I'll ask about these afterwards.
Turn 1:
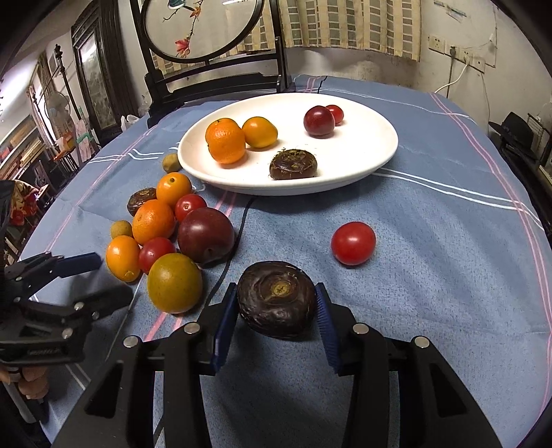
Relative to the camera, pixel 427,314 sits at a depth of 105 mm.
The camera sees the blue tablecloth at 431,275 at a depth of 120 mm.
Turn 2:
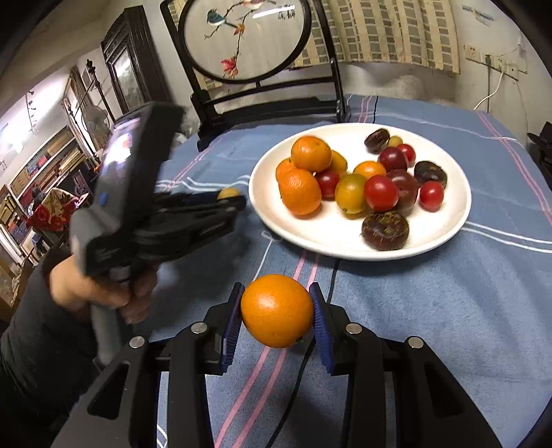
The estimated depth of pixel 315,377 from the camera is 119 mm.
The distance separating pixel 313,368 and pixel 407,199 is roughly 160 mm.
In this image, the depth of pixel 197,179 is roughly 353 mm.
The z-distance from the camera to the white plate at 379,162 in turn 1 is 152 mm.
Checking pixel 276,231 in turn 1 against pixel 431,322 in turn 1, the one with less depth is pixel 431,322 in turn 1.
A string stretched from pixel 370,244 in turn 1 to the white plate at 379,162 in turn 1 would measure 75 mm.
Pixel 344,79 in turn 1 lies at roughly 452 mm from the camera.
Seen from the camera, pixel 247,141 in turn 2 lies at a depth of 413 mm.
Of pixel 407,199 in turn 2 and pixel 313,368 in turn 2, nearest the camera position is pixel 313,368 in turn 2.
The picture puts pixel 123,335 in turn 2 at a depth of 129 mm.
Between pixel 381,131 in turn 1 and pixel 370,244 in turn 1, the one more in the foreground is pixel 370,244 in turn 1.
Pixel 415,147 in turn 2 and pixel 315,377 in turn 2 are 299 mm apart.
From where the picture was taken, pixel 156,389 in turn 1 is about 93 mm away.
